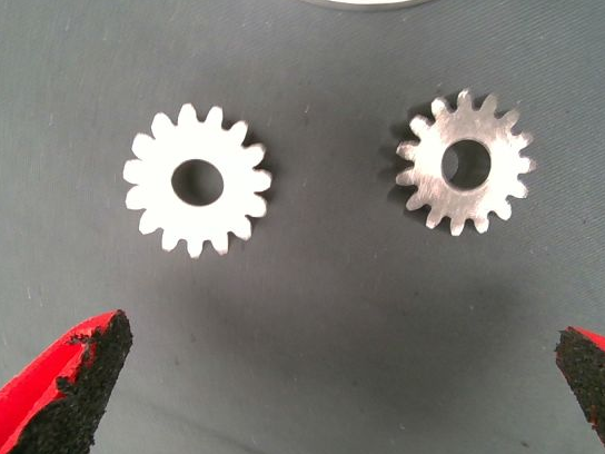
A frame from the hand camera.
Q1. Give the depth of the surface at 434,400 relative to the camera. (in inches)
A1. Approx. 6 in

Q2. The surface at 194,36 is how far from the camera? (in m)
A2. Approx. 0.14 m

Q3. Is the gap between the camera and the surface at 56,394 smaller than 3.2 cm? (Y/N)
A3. N

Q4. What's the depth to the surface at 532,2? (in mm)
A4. Approx. 139 mm

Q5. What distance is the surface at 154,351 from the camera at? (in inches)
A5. Approx. 6 in

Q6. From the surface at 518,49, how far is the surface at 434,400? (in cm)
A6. Approx. 13 cm

